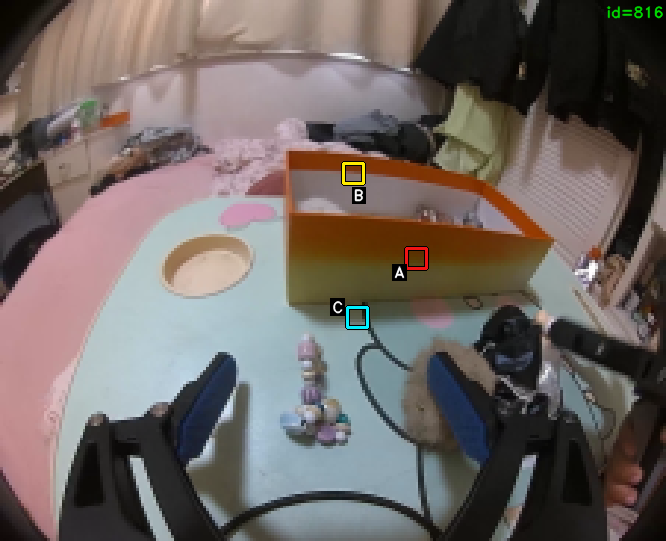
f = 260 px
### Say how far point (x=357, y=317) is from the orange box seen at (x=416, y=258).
about 5.4 cm

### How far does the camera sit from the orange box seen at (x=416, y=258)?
about 15.4 cm

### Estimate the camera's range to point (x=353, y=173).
about 23.1 cm

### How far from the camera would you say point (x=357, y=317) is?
about 16.8 cm

